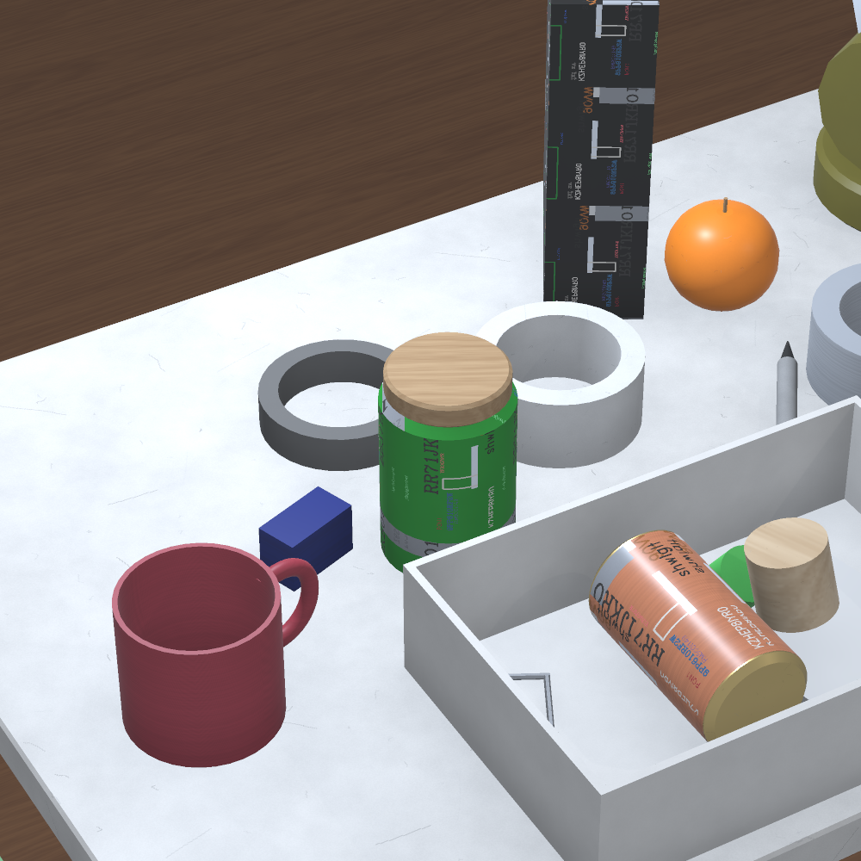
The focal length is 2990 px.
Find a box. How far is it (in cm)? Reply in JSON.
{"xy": [598, 151], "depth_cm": 183.1}
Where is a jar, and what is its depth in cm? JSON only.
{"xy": [445, 444], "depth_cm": 163.7}
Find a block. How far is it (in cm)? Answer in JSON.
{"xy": [308, 533], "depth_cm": 169.4}
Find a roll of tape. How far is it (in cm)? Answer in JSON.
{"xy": [307, 374], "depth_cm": 184.8}
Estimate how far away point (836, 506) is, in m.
1.758
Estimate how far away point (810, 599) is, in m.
1.609
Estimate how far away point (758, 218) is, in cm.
189.0
